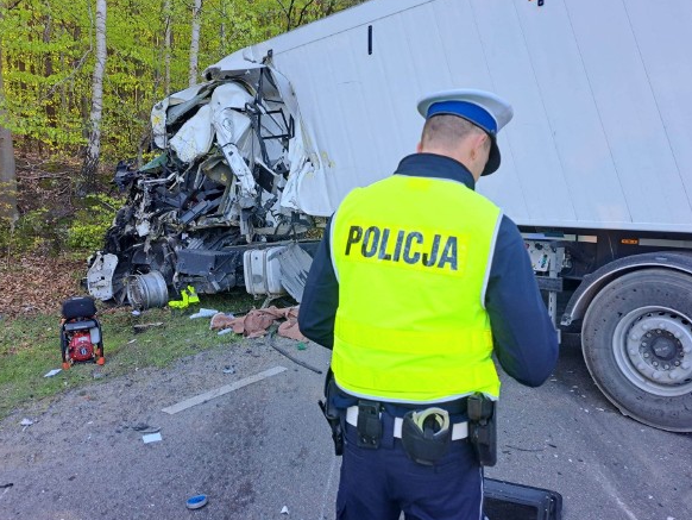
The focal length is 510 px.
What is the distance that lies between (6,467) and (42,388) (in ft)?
4.20

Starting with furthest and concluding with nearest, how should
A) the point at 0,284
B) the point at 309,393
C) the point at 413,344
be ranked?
the point at 0,284, the point at 309,393, the point at 413,344

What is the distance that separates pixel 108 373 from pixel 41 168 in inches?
400

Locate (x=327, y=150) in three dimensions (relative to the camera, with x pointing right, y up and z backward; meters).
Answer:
(-0.19, 1.13, -5.29)

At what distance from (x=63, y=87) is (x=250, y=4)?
5621 mm

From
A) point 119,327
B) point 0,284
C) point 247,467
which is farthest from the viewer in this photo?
point 0,284

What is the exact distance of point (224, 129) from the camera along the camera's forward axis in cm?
611

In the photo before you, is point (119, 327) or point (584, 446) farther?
point (119, 327)

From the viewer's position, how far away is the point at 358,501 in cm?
142

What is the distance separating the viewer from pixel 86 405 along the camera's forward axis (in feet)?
12.7

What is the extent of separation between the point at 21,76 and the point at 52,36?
57.7 inches

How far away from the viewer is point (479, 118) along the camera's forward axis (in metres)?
1.39

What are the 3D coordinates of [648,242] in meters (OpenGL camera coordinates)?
(2.05, 0.12, -3.40)

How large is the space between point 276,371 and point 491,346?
126 inches

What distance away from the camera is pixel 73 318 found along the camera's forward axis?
4.74 meters

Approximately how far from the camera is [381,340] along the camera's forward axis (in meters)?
1.31

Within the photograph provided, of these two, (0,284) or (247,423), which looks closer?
(247,423)

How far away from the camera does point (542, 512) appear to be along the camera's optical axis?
245cm

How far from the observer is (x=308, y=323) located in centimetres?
161

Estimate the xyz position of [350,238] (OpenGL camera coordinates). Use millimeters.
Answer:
(12, 58, -1376)

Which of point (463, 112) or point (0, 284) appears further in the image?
point (0, 284)

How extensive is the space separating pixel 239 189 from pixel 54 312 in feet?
10.3

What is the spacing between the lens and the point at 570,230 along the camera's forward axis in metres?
3.67
